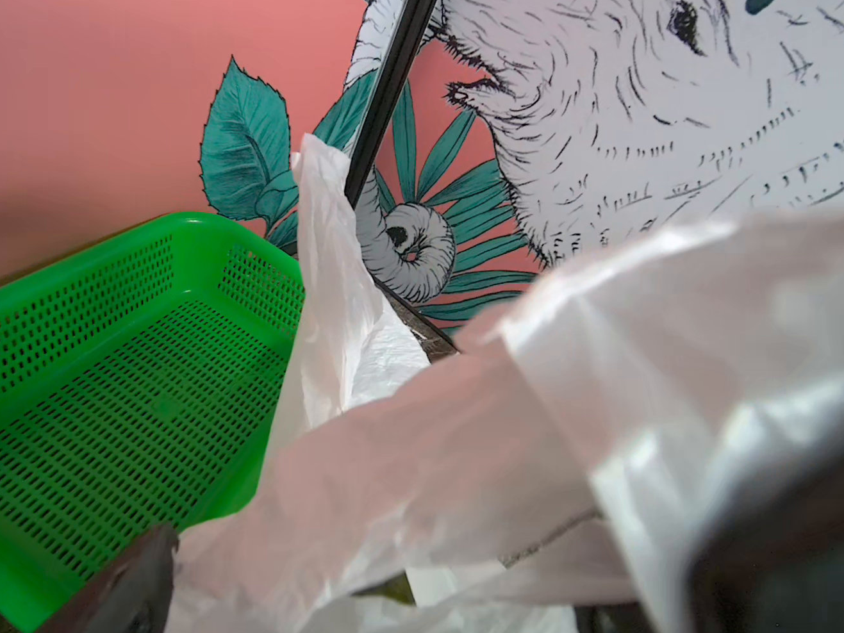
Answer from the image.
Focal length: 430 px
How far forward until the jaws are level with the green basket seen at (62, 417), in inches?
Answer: 10 in
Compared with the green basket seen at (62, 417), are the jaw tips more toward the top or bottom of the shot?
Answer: bottom
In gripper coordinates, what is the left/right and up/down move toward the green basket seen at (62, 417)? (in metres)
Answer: left: 0.28 m, then down: 0.18 m
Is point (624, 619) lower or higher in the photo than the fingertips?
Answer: lower
